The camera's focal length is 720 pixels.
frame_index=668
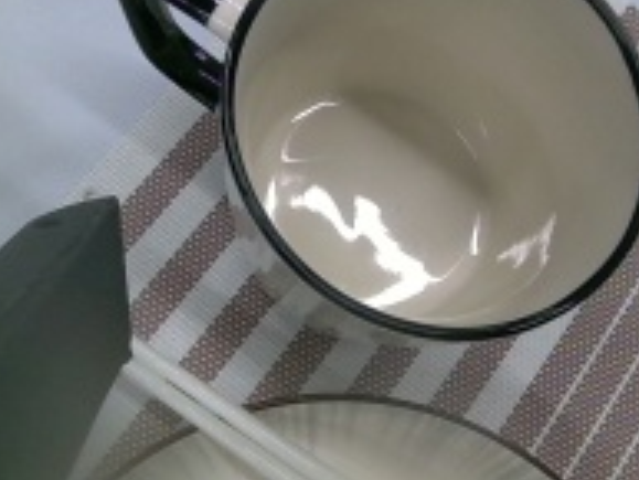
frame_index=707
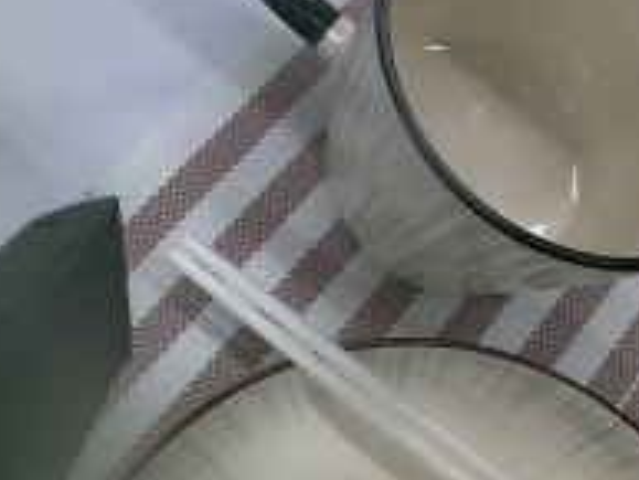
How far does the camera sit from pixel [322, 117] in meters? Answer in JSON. {"value_m": 0.226}
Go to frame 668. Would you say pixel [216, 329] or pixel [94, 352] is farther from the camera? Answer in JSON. {"value": "pixel [216, 329]"}
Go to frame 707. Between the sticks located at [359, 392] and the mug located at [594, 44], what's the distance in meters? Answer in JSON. {"value_m": 0.115}
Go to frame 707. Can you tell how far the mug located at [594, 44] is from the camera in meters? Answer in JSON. {"value_m": 0.196}
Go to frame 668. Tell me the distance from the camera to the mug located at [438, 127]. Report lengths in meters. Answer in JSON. {"value_m": 0.238}
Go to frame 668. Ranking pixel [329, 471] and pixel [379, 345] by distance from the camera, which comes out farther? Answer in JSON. {"value": "pixel [379, 345]"}
